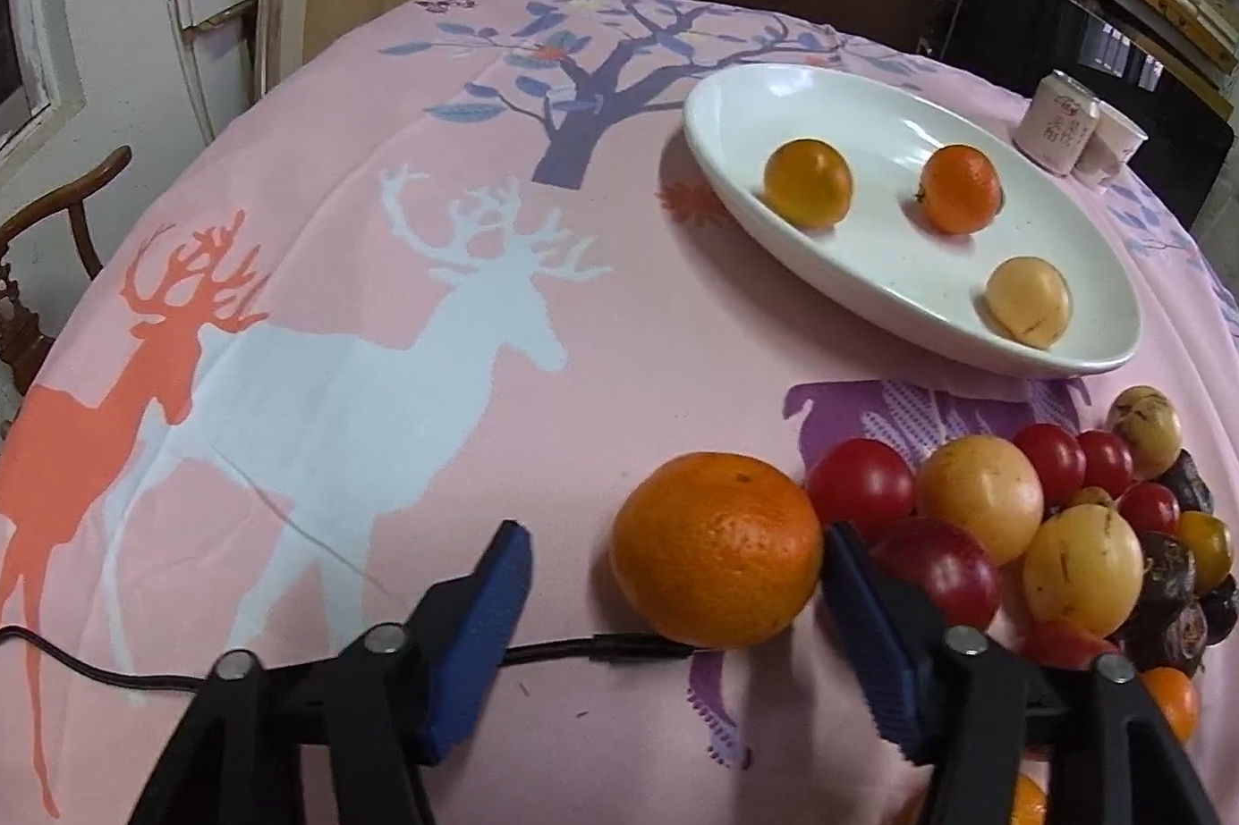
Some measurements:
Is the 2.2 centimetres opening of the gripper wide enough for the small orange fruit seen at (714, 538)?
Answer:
No
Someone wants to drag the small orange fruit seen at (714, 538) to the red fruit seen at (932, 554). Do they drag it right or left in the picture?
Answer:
right
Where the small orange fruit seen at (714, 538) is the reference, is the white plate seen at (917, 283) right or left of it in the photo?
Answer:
right
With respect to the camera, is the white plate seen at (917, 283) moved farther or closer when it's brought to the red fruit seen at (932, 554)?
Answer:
closer
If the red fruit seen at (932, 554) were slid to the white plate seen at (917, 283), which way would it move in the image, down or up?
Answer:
up
